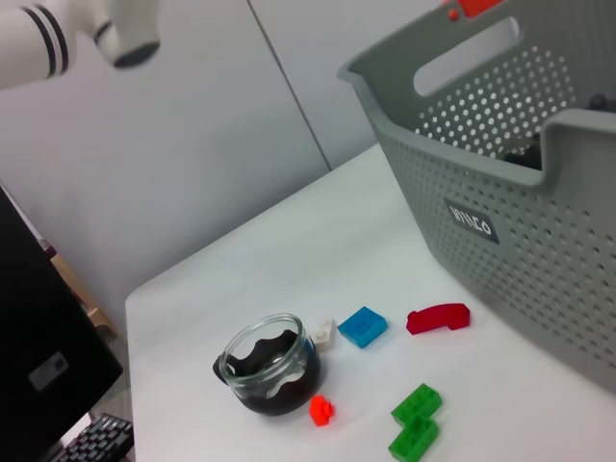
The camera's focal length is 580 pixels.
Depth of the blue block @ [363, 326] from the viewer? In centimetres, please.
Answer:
49.8 cm
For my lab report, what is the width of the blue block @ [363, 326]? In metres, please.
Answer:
0.034 m
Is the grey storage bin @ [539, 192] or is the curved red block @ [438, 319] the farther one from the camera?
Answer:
the curved red block
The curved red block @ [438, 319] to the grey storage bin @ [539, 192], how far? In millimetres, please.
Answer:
201 mm
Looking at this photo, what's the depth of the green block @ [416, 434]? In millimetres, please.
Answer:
382 mm
